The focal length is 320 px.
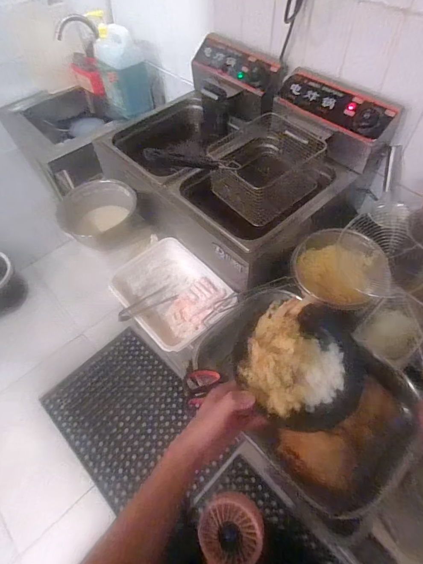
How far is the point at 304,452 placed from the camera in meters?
0.532

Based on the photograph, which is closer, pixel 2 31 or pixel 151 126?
pixel 151 126

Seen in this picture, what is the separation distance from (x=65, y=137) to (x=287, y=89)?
977 mm

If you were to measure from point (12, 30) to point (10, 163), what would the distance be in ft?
1.838

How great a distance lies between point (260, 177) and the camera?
78.7 cm

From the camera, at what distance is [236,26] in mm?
832

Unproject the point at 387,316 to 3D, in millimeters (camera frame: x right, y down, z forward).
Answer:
(356, 70, 656)

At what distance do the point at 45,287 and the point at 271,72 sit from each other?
1553mm

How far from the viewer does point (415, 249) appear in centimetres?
63.7

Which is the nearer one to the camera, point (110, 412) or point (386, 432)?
point (386, 432)

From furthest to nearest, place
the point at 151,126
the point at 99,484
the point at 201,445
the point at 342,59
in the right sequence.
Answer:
1. the point at 99,484
2. the point at 151,126
3. the point at 342,59
4. the point at 201,445

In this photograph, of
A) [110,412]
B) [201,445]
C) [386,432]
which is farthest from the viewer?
[110,412]

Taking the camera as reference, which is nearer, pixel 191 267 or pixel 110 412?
pixel 191 267

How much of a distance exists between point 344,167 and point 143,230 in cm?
49.8

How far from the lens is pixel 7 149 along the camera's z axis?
1.579 metres

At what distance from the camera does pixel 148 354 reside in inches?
59.53

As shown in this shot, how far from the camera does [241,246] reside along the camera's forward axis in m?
0.613

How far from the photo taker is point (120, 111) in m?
1.152

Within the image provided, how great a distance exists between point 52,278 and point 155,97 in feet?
3.670

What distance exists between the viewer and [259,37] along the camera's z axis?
80.3 cm

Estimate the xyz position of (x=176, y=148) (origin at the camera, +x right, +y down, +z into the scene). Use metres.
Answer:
(-0.099, -0.374, 0.912)

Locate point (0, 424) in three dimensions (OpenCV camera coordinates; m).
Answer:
(-0.906, 0.614, 1.392)

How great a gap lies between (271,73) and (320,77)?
0.114m
